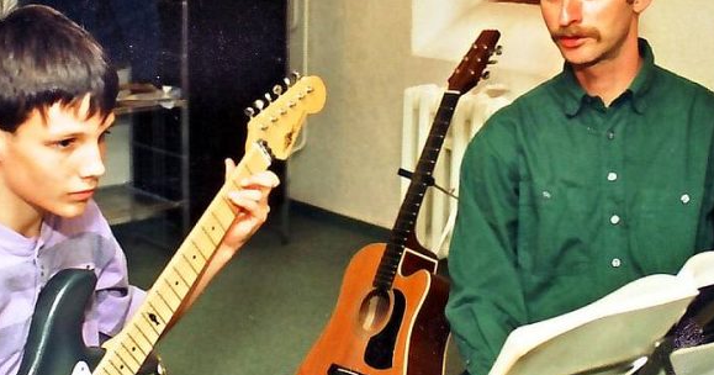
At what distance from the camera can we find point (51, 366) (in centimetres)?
147

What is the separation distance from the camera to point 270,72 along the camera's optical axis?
12.7ft

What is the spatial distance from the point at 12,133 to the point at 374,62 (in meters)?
2.65

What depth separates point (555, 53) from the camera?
3.51 metres

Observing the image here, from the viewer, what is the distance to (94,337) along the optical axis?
170cm

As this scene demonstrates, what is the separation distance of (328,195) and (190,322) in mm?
1004

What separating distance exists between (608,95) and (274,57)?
2019 millimetres

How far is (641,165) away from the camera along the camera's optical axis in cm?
197

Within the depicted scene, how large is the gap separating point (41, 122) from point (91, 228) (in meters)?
0.26

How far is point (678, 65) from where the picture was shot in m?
3.13

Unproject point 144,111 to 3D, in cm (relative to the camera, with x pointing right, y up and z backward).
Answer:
(-67, 24, -371)

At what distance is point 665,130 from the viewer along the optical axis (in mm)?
1977

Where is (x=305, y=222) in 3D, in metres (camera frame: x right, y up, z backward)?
(-0.18, -0.12, -4.19)

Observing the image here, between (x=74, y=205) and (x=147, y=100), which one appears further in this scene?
(x=147, y=100)

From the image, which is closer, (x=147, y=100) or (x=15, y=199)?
(x=15, y=199)

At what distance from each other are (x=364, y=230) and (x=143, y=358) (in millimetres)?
2553

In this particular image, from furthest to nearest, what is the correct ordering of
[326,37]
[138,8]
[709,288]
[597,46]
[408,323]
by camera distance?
1. [326,37]
2. [138,8]
3. [408,323]
4. [597,46]
5. [709,288]

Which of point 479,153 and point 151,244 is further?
point 151,244

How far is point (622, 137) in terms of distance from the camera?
6.52ft

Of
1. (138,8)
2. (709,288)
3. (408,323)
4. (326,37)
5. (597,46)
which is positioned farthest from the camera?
(326,37)

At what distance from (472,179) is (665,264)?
0.34 meters

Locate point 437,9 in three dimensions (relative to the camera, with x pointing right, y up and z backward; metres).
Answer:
(0.26, 0.58, -3.87)

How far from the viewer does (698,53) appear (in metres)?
3.08
